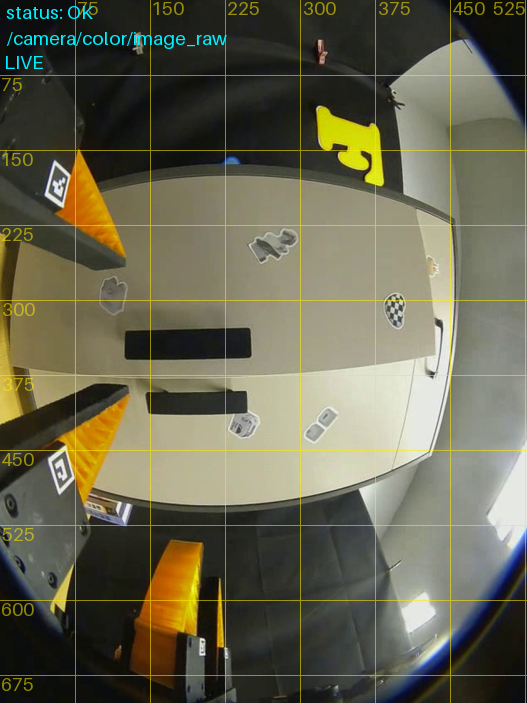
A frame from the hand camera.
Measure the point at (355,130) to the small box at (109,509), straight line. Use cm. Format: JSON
{"value_cm": 145.5}
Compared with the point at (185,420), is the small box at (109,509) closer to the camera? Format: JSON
{"value": false}
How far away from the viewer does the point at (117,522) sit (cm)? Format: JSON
{"value_cm": 47.8}
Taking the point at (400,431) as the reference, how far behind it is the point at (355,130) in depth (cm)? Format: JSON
{"value_cm": 21.5}
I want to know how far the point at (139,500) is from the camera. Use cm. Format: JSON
{"value_cm": 36.3}
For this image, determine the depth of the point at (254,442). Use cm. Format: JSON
{"value_cm": 37.2}
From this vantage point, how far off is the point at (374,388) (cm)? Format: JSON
{"value_cm": 39.8}
